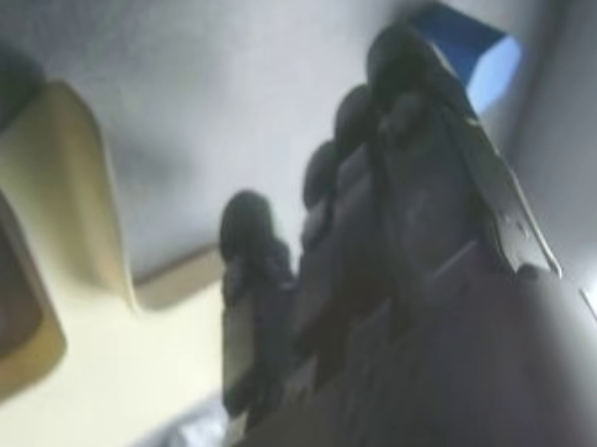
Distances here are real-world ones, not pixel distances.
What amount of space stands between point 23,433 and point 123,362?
45 millimetres

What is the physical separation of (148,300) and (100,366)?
1.41 inches

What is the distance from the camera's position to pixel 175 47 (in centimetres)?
17.9

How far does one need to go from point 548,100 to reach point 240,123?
9.30 inches

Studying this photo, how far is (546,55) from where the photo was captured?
1.171 ft

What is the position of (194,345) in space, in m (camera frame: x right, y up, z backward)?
(-0.048, -0.056, -0.265)

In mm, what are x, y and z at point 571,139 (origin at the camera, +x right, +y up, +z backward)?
(167, 51, -366)

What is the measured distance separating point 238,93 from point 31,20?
0.243 ft

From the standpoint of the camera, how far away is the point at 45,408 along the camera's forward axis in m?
0.22

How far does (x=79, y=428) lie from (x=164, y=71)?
15.5cm

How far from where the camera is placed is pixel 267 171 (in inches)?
9.39

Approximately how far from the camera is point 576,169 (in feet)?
1.22

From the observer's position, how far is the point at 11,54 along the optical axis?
0.483 feet

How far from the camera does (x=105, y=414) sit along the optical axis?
0.817 ft

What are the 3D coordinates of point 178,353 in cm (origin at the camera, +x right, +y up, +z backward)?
(-5.5, -5.9, -26.0)

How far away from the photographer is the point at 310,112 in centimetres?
23.8

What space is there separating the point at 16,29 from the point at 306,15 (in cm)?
9.8

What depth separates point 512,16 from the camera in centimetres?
30.8
